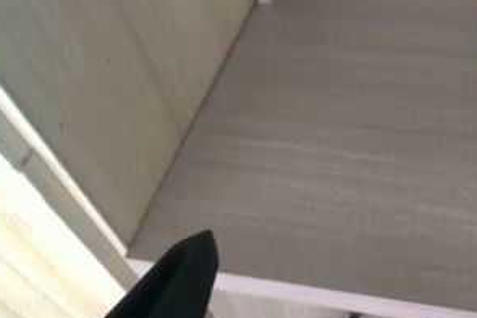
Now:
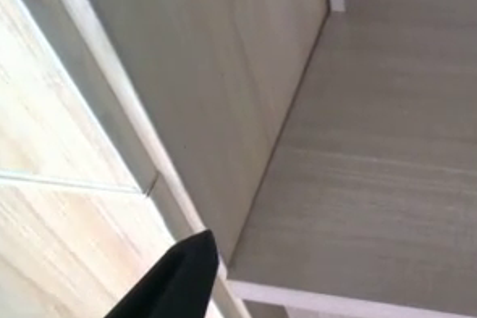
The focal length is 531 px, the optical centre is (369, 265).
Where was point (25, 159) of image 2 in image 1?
out of view
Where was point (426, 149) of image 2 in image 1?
[330, 135]
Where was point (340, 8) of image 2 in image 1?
[266, 0]
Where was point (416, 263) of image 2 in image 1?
[307, 243]
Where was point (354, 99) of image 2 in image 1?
[268, 87]
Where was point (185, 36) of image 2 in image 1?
[53, 20]
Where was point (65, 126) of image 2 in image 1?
out of view
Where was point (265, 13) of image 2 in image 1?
[166, 2]
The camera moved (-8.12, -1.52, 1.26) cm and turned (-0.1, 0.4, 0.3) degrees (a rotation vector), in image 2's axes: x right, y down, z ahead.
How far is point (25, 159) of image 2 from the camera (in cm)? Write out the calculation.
Same point in image 1: out of view, so can't triangulate
Estimated depth ≈ 26.7 cm
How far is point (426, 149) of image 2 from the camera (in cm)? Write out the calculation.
Same point in image 1: (330, 135)
Lens distortion: small
With the camera's turn undone = (330, 135) rotated by (0.1, -0.4, -0.3) degrees = (326, 134)
Parallax in x = 326 - 426 = -100 px
Pixels from centre = 326 - 369 = -43 px
Depth = (focal length · move right - pixels from centre · move ahead) / parallax = (531 · (-8.12) - (-43) · 1.26) / (-100) = (-4311.72 - (-54.18)) / (-100) = -4257.54 / (-100) = 42.6 cm
